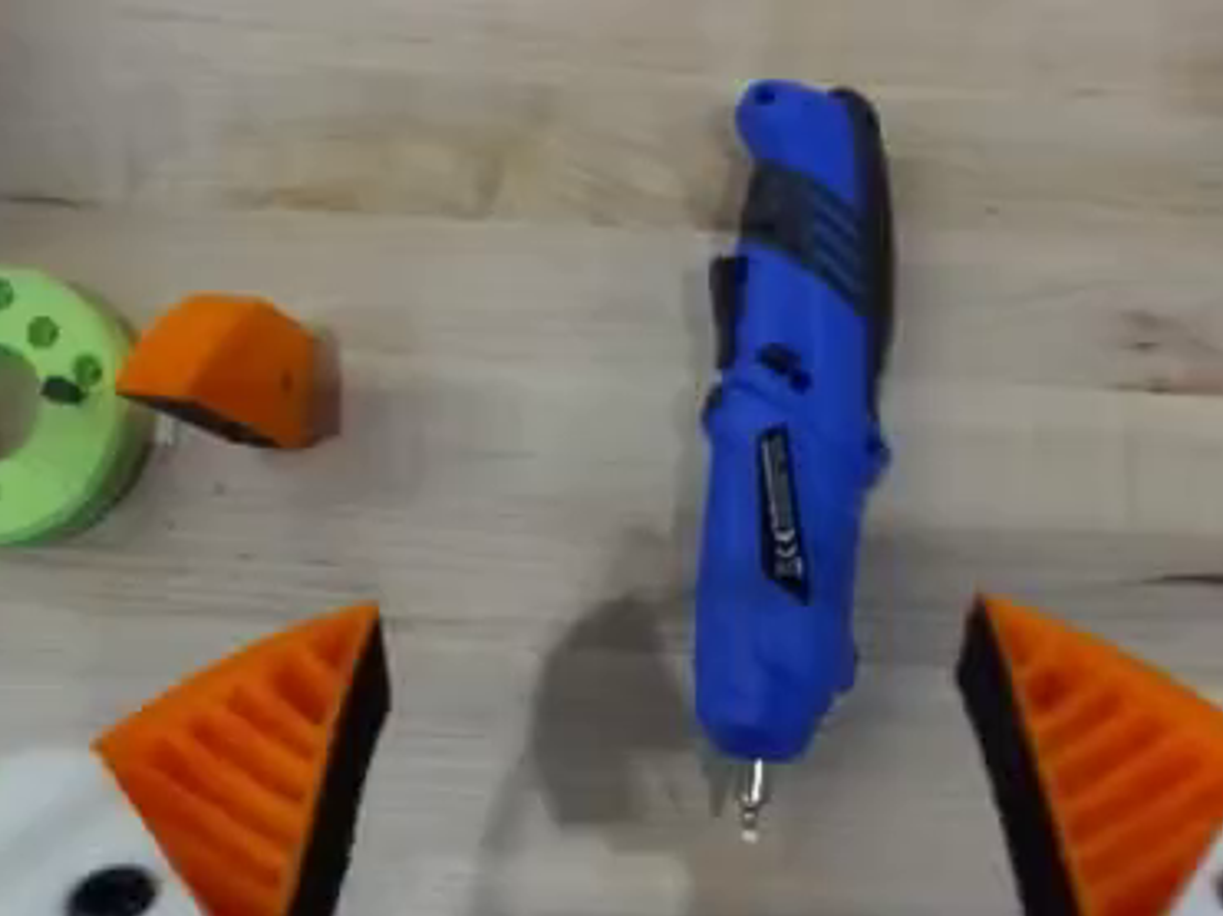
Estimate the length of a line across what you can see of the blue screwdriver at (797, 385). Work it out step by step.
Actual size ≈ 20.1 cm
Edges: (782, 760), (810, 85)
Size in pixels = √((810 − 782)² + (760 − 85)²) = 676 px
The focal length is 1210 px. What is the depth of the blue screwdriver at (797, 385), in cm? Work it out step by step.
Depth = focal length × actual size ÷ size in pixels = 1210 × 20.1 ÷ 676 = 36.0 cm
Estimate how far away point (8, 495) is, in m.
0.38
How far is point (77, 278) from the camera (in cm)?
40.0
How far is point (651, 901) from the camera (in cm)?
38.3
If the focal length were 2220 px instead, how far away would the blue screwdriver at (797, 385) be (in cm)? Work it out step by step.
Depth = focal length × actual size ÷ size in pixels = 2220 × 20.1 ÷ 676 = 66.0 cm
